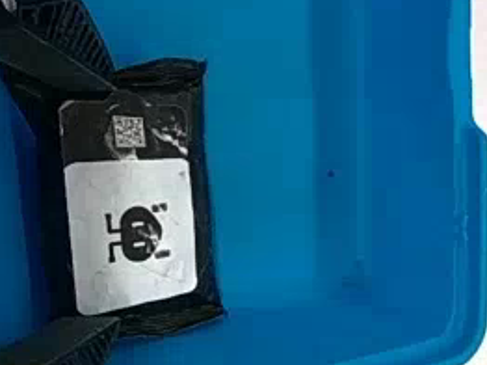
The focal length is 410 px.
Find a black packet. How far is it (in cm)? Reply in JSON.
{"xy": [131, 135], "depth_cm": 17.7}
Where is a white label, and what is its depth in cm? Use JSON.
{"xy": [127, 196], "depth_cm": 17.7}
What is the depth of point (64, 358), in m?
0.125
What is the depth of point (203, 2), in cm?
21.9
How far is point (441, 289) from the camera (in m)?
0.214
